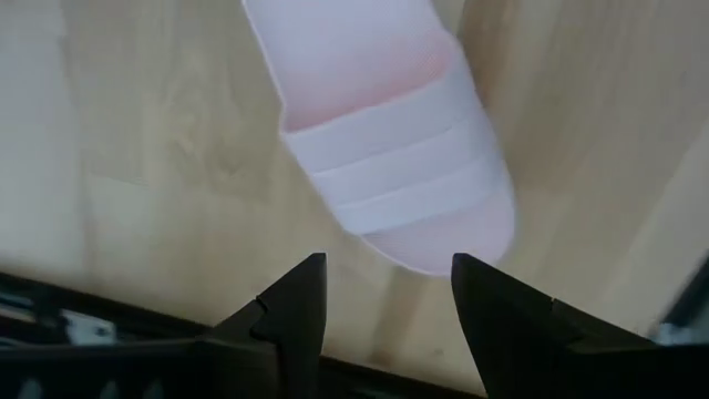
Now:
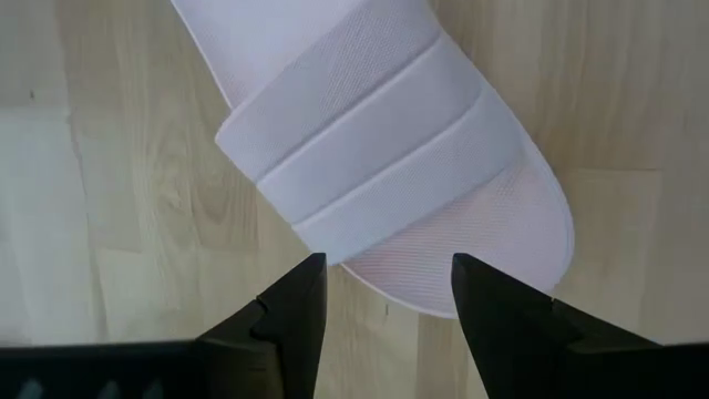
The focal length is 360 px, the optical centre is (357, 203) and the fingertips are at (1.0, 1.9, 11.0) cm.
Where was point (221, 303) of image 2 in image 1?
[223, 239]
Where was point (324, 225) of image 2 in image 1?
[357, 211]
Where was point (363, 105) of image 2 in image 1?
[409, 147]
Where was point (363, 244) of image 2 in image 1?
[381, 226]
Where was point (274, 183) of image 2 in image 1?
[325, 178]
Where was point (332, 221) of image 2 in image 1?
[364, 209]
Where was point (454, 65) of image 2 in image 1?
[478, 132]
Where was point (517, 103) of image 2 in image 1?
[502, 133]
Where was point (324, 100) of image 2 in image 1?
[381, 139]
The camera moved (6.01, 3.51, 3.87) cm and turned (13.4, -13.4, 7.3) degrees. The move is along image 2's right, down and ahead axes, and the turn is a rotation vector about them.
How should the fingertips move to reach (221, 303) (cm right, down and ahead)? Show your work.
In image 1: (223, 239)
Lens distortion: small
Without the rotation = (223, 239) rotated by (-13.4, 13.4, -7.3) degrees = (319, 335)
Parallax in x = 319 − 221 = 98 px
Pixels from centre = 319 − 357 = -38 px
Depth = (focal length × move right − pixels from centre × move ahead) ÷ parallax = (360 × 6.01 − (-38) × 3.87) ÷ 98 = (2163.6 − (-147.06)) ÷ 98 = 2310.66 ÷ 98 = 23.6 cm
Right of the camera = (x − centre x) × depth ÷ focal length = (221 − 357) × 23.6 ÷ 360 = -8.9 cm
Down from the camera = (y − centre y) × depth ÷ focal length = (303 − 203) × 23.6 ÷ 360 = 6.6 cm
Offset = (right, down, depth) − fingertips = (-8.9, 6.6, 23.6) − (1.0, 1.9, 11.0) = (-9.9, 4.7, 12.6) cm
Is that point where the fingertips would close? no
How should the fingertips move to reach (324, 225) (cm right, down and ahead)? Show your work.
In image 1: (357, 211)
Lens distortion: small
Without the rotation = (357, 211) rotated by (-13.4, 13.4, -7.3) degrees = (451, 293)
Parallax in x = 451 − 324 = 127 px
Pixels from centre = 451 − 357 = 94 px
Depth = (focal length × move right − pixels from centre × move ahead) ÷ parallax = (360 × 6.01 − 94 × 3.87) ÷ 127 = (2163.6 − 363.78) ÷ 127 = 1799.82 ÷ 127 = 14.2 cm
Right of the camera = (x − centre x) × depth ÷ focal length = (324 − 357) × 14.2 ÷ 360 = -1.3 cm
Down from the camera = (y − centre y) × depth ÷ focal length = (225 − 203) × 14.2 ÷ 360 = 0.9 cm
Offset = (right, down, depth) − fingertips = (-1.3, 0.9, 14.2) − (1.0, 1.9, 11.0) = (-2.3, -1.0, 3.2) cm
Is that point where the fingertips would close? no
